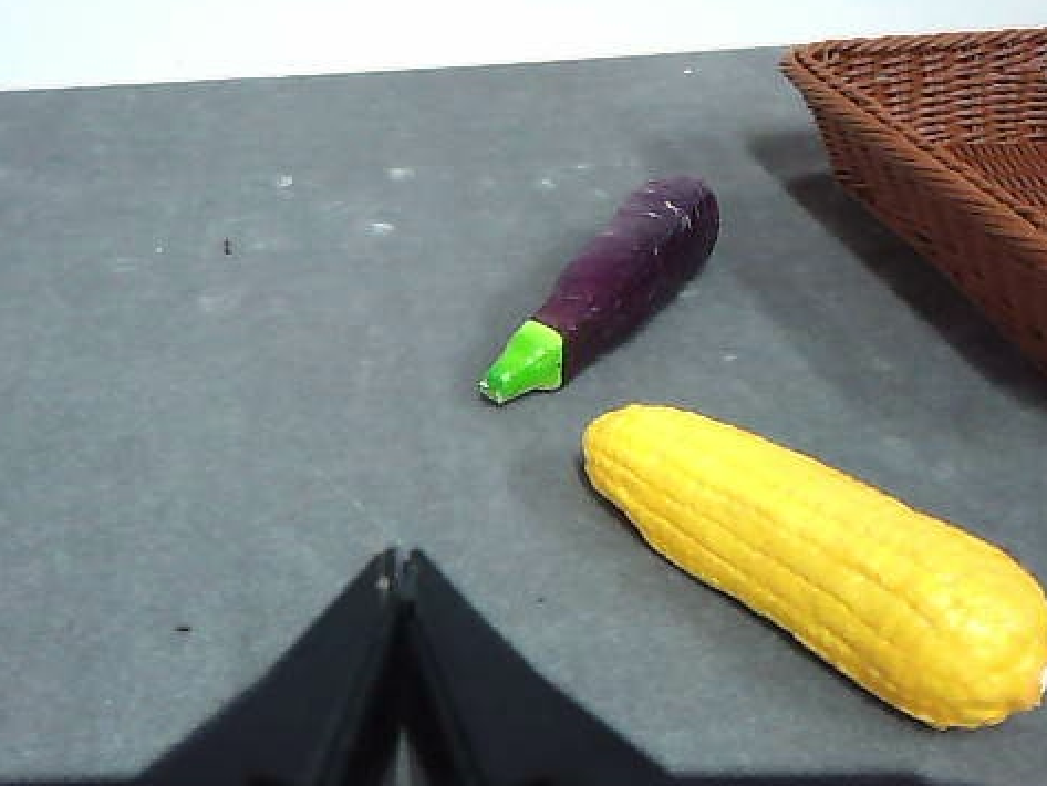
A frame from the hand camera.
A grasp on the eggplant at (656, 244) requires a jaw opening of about 3.6 centimetres.
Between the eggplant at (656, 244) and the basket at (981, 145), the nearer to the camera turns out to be the eggplant.
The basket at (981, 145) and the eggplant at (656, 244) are 26.5 centimetres apart.
